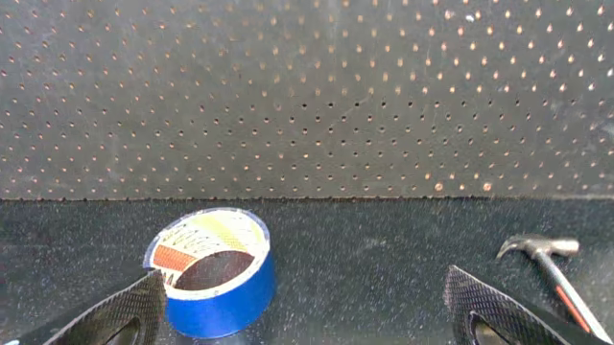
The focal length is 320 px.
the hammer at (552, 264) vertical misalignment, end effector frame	Down: 10.1 centimetres
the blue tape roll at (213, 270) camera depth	27.5 centimetres
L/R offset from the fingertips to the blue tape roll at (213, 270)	Left: 8.3 centimetres
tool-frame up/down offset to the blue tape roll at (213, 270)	Down: 13.0 centimetres
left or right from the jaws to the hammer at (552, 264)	Right
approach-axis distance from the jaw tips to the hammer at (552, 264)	11.0 centimetres
